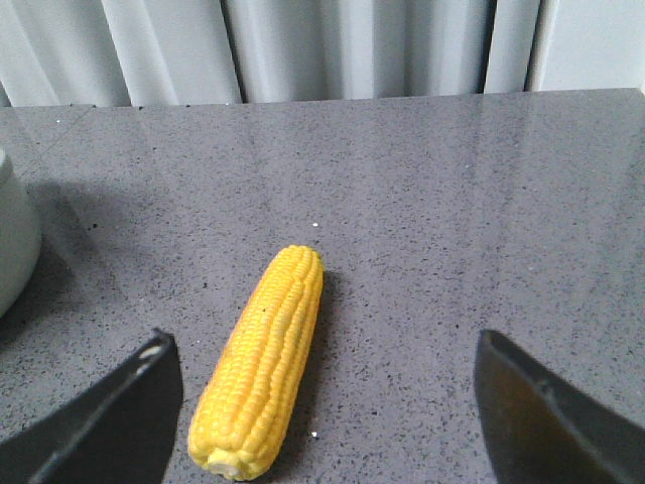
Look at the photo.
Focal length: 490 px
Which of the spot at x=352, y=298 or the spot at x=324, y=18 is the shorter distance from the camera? the spot at x=352, y=298
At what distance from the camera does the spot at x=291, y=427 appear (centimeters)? 28.9 cm
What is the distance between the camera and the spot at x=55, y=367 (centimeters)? 33.7 cm
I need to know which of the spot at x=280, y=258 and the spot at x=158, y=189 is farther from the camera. the spot at x=158, y=189
